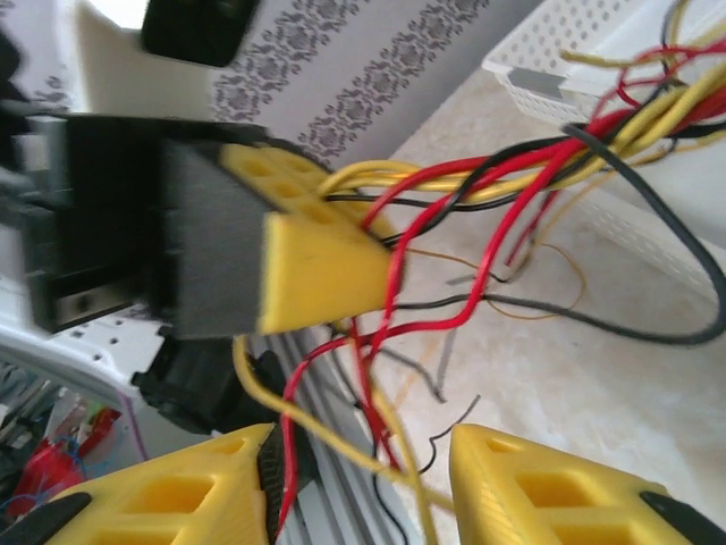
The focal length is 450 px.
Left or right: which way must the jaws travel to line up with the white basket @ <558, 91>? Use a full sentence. To reach the white basket @ <558, 91>, the hand has to go right.
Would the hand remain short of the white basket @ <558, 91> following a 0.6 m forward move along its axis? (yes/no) No
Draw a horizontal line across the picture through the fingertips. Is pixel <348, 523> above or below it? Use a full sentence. Pixel <348, 523> appears below the fingertips in the picture.
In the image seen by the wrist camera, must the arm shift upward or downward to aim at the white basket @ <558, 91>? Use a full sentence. Going by the hand-eye camera, the hand must shift toward the white basket @ <558, 91> up.
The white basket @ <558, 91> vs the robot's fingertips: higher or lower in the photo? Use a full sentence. In the photo, the white basket @ <558, 91> appears higher than the robot's fingertips.
